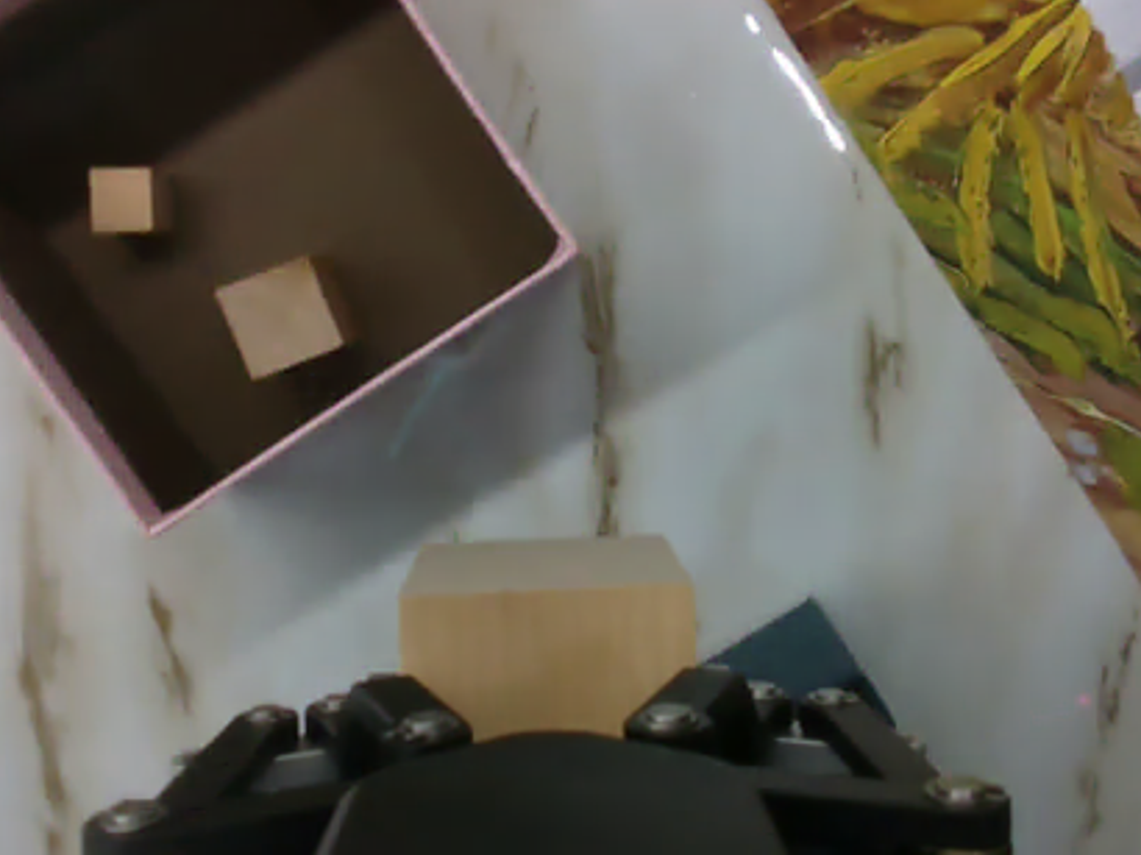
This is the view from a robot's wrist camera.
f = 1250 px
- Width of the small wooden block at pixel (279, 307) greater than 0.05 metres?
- No
